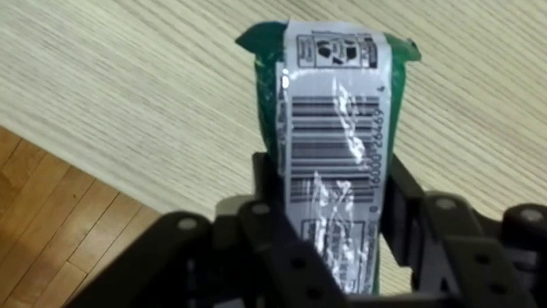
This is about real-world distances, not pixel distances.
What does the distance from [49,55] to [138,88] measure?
0.052 meters

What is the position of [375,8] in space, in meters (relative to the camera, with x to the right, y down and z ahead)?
(0.055, -0.079, 0.272)

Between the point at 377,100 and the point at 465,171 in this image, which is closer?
the point at 377,100

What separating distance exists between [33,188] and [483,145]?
1018mm

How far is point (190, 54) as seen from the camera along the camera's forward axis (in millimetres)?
273

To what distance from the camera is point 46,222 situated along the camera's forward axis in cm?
111.1

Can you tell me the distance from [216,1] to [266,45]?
0.136 metres

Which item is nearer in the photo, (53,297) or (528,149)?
(528,149)

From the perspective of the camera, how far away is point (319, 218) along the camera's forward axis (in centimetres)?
15.1

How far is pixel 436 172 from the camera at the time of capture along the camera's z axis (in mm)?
311

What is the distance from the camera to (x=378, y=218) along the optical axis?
152 millimetres

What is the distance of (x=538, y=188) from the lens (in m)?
0.319

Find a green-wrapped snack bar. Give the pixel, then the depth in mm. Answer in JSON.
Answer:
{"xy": [338, 115], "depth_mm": 141}

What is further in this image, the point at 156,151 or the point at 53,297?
the point at 53,297

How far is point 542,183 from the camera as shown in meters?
0.318

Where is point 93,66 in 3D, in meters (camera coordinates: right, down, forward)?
(-0.101, -0.049, 0.271)

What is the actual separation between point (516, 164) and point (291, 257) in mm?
255

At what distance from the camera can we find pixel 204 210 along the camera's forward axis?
1.011ft
